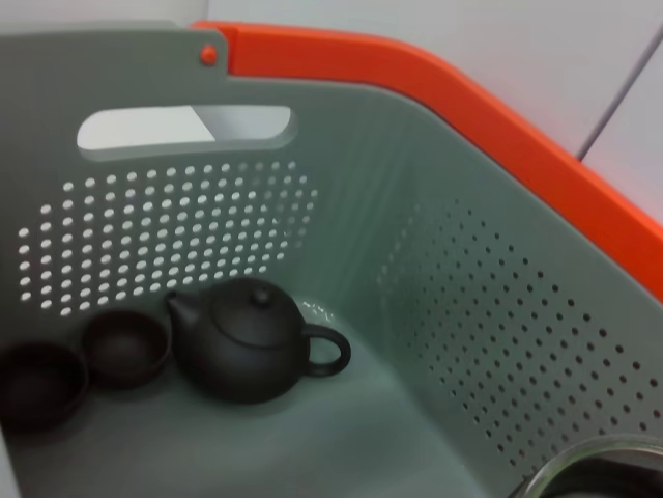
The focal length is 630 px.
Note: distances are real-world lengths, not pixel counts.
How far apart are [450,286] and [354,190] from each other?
0.083m

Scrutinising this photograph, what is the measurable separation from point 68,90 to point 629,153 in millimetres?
238

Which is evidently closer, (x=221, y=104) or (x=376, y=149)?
(x=221, y=104)

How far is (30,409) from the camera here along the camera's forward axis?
317 mm

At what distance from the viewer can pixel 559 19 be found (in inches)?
12.10

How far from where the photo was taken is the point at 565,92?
1.015 feet

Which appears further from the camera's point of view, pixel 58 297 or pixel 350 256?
pixel 350 256

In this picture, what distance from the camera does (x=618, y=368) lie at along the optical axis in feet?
0.963

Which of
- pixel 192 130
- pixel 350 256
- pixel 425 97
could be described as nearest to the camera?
pixel 425 97

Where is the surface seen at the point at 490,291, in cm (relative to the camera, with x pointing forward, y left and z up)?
(34.3, -8.4, -2.1)

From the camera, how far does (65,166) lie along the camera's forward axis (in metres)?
0.271

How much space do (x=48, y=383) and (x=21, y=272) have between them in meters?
0.067

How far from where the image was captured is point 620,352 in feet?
0.963

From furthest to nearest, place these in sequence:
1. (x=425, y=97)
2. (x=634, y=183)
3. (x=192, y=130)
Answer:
1. (x=192, y=130)
2. (x=425, y=97)
3. (x=634, y=183)

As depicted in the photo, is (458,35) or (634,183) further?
(458,35)

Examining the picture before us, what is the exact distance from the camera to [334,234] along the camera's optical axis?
409 mm

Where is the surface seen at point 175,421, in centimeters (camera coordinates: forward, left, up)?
(34.8, 8.9, -9.3)

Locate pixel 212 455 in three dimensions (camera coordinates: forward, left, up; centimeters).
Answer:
(34.1, 6.7, -10.9)

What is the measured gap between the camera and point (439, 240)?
1.204 feet

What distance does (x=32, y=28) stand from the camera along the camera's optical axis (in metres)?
0.228

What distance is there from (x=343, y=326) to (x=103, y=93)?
0.242 meters

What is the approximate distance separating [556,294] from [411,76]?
13.8 cm

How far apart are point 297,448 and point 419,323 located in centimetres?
10.5
